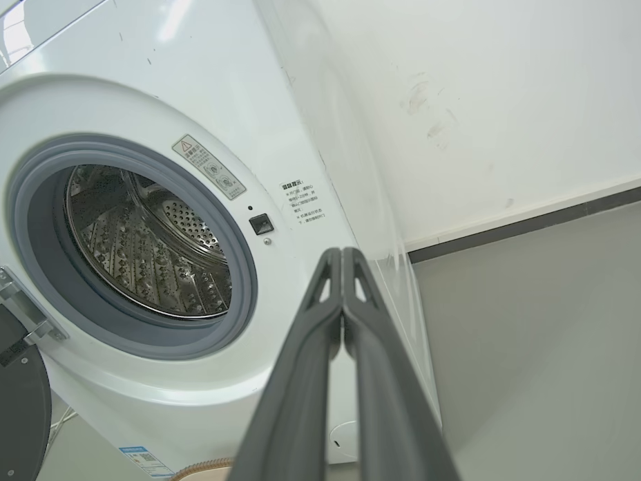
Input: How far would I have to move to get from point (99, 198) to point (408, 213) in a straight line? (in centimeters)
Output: 77.1 cm
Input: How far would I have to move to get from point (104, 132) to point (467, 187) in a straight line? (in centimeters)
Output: 84.7 cm
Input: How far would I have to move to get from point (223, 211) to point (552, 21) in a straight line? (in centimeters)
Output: 84.6 cm
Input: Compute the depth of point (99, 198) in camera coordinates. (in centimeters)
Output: 72.9 cm
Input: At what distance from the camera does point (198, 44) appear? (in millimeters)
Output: 295 mm
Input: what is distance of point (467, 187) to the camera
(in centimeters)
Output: 92.4 cm
